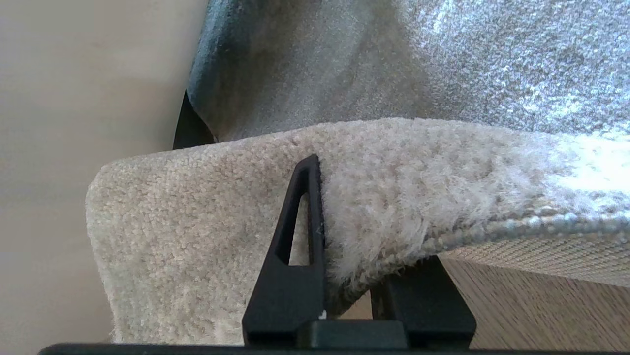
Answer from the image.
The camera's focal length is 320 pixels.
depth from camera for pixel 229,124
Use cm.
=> 53.3
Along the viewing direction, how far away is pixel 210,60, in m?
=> 0.527
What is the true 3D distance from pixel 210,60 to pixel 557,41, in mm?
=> 475
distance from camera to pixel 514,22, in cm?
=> 25.3
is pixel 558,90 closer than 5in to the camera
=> No
